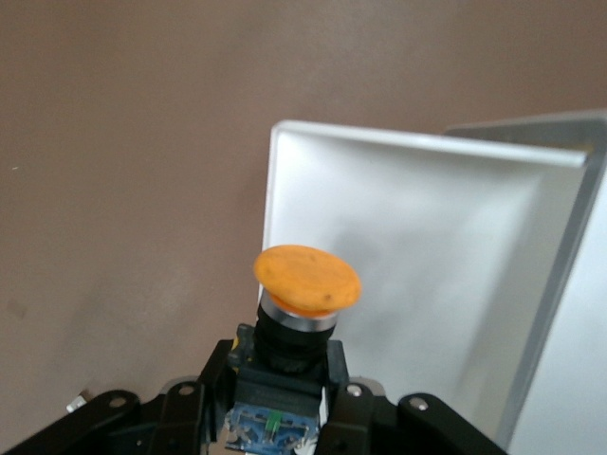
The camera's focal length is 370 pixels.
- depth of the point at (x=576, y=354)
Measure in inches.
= 7.2
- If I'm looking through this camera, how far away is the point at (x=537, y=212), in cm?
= 18.9
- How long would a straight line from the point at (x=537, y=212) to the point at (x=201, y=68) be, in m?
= 0.382
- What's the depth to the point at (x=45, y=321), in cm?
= 55.5
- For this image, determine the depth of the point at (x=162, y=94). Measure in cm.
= 43.8
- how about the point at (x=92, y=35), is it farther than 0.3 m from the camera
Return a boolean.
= true
